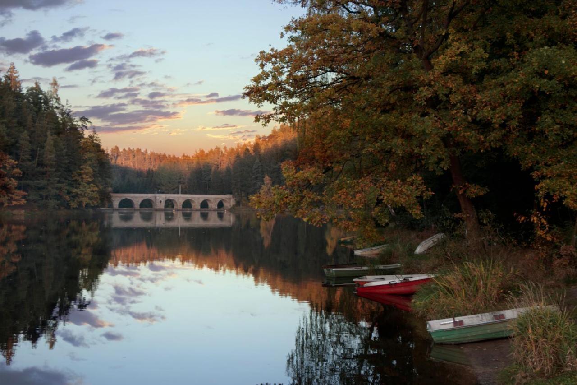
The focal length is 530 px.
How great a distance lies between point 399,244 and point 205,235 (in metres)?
27.5

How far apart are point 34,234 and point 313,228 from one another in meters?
30.4

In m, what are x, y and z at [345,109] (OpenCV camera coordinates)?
(1.89, -2.73, 17.62)

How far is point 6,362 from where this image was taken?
11203 millimetres

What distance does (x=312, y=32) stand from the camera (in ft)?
53.5

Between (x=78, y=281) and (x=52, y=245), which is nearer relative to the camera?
(x=78, y=281)

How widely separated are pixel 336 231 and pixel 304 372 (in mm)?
44771

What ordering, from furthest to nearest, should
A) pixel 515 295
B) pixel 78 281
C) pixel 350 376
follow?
pixel 78 281
pixel 515 295
pixel 350 376

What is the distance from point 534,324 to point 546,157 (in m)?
6.16

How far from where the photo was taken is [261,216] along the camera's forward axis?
1792cm

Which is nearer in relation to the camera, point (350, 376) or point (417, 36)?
point (350, 376)

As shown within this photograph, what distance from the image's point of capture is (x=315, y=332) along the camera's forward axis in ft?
46.5

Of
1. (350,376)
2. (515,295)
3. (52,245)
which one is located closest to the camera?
(350,376)

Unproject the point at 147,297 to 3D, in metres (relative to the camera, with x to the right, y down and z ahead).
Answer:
(-5.18, 3.86, 19.55)

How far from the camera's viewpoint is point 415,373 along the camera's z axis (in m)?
10.5

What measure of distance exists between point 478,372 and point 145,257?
2509cm

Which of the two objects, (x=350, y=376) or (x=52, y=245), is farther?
(x=52, y=245)

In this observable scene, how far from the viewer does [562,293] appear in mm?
13359

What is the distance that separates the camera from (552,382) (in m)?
8.16

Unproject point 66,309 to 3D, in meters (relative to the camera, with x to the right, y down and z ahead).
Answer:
(-6.95, 3.67, 16.64)

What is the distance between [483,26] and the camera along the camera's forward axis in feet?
56.0

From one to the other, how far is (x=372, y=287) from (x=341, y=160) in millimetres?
4519

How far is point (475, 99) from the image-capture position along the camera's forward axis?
47.4 ft
